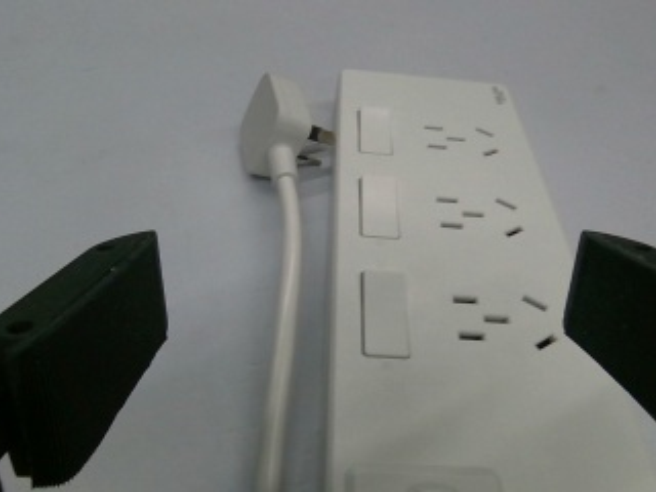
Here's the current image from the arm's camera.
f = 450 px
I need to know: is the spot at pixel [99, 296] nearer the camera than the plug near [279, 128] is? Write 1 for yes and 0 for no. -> 1
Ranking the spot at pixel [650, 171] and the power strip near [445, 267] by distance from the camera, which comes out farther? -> The spot at pixel [650, 171]
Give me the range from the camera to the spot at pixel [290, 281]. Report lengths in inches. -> About 5.8in
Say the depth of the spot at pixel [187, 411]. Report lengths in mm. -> About 140mm
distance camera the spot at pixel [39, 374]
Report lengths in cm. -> About 6.0cm
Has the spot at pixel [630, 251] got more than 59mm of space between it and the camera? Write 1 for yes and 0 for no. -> 1
